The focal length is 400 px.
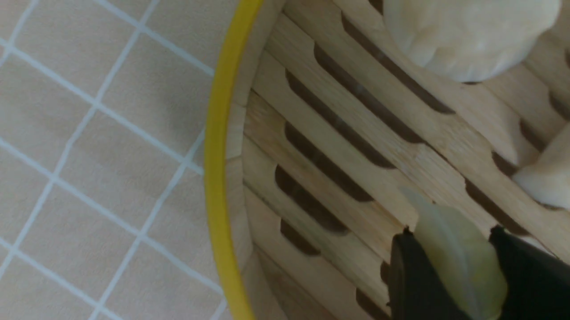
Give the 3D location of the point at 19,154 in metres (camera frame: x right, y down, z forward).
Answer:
(-0.128, -0.006, 0.189)

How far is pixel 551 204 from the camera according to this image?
0.146 metres

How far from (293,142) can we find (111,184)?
9.0cm

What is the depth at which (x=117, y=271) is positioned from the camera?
0.189 meters

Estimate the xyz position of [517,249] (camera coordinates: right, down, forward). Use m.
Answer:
(0.053, 0.020, 0.097)

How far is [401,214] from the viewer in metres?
0.155

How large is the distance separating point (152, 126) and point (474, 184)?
13.7 cm

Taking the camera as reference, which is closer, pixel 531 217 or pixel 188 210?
pixel 531 217

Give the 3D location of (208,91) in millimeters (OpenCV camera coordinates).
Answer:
(-38, -34, 179)

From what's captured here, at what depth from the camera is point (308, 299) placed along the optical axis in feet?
0.529

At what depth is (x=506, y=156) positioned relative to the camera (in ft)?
0.488

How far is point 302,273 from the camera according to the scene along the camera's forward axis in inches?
6.35

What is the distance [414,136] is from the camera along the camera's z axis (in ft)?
0.499

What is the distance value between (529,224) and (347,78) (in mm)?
86

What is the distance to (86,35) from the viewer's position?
183 millimetres

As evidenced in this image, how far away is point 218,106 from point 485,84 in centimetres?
9.6

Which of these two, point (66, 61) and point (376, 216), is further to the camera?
point (66, 61)

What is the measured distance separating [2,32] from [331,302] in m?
0.191

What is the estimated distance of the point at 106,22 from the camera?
0.182m

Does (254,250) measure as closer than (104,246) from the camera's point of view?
Yes

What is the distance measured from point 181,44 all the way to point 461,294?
149 mm
